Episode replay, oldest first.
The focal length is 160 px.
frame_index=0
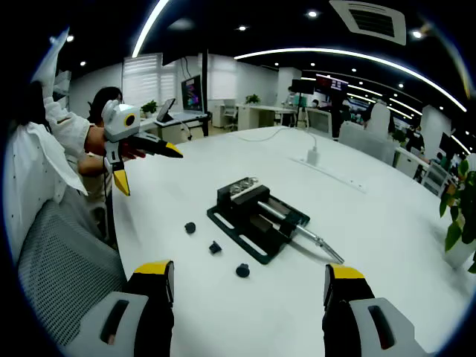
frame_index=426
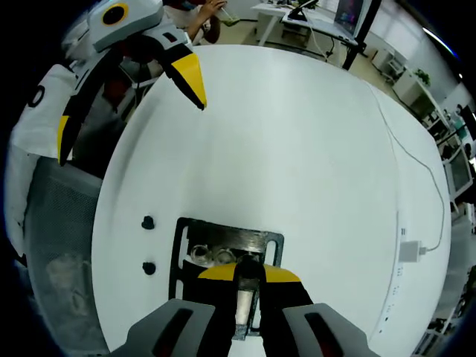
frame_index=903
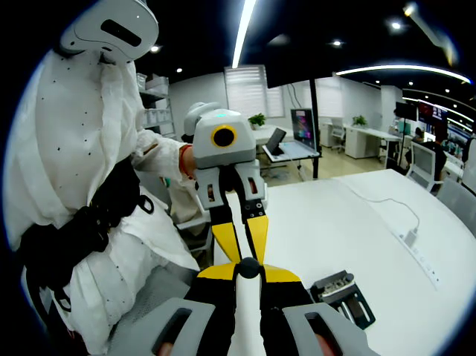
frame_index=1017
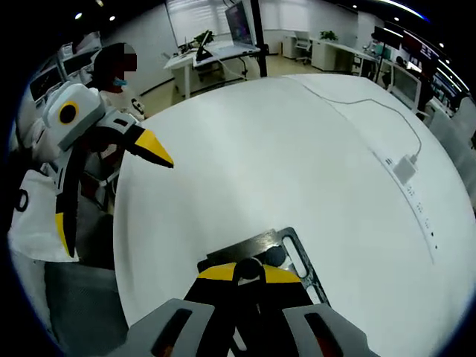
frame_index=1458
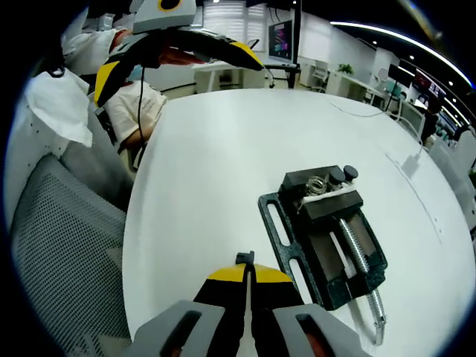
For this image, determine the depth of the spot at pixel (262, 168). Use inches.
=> Depth: 9.1 inches.
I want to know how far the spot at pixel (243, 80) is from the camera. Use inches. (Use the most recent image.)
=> I'd say 90.3 inches.
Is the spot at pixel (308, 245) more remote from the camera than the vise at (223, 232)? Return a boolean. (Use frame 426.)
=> true
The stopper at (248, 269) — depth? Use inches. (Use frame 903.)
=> It's 4.3 inches away.
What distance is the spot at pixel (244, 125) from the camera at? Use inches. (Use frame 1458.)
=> Maybe 12.4 inches.
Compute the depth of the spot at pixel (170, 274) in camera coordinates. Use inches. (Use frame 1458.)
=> About 5.2 inches.
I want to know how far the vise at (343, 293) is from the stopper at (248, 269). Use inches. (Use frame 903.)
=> Estimated: 9.9 inches.
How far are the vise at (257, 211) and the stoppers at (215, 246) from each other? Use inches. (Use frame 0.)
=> 3.8 inches or so.
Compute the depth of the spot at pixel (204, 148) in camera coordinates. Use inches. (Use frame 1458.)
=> It's 10.3 inches away.
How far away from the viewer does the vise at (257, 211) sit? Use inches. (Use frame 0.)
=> The camera is 10.8 inches from the vise at (257, 211).
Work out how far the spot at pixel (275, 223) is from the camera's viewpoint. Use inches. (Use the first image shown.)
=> The depth is 10.2 inches.
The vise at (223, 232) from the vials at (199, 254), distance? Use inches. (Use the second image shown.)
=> 1.3 inches
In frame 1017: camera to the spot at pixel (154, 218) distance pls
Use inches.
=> Around 9.2 inches.
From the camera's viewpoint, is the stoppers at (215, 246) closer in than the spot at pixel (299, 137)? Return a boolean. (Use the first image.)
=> true
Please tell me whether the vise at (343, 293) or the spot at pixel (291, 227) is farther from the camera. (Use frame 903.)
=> The spot at pixel (291, 227).
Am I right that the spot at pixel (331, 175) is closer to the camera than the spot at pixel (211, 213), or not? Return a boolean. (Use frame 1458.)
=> true
